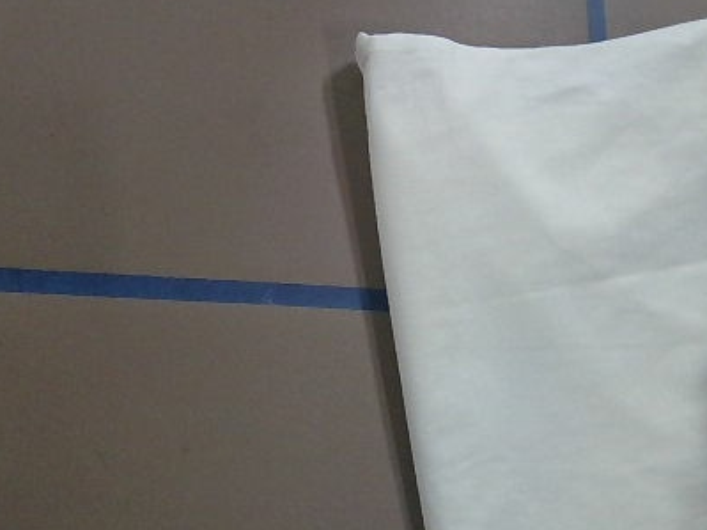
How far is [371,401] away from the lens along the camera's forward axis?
0.364 meters

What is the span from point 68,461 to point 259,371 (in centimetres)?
8.5

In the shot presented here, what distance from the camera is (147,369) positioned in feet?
1.139

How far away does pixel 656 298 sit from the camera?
39.6 centimetres

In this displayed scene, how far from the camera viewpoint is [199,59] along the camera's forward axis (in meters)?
0.375

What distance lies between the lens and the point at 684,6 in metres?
0.435

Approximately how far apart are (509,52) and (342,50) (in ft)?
0.275

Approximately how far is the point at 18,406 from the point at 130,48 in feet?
0.536

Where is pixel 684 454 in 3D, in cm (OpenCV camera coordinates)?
(15.1, 8.6, 38.5)

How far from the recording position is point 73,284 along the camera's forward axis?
1.137ft

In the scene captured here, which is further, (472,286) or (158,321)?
(472,286)

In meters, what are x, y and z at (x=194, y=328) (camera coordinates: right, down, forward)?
(-0.068, 0.027, 0.354)

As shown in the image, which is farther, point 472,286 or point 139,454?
point 472,286

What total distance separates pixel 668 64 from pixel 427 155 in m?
0.142

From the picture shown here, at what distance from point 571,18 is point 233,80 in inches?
6.99

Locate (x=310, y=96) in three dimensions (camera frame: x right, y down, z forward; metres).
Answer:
(-0.020, -0.079, 0.383)

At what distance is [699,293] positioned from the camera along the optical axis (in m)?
0.401

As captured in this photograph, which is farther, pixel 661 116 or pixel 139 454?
pixel 661 116

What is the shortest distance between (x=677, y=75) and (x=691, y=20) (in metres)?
0.036

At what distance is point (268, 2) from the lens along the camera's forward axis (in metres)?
0.387

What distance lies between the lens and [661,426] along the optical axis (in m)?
0.385

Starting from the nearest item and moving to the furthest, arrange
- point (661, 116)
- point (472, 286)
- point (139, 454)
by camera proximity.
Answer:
point (139, 454) → point (472, 286) → point (661, 116)

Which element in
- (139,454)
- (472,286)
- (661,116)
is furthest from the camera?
(661,116)
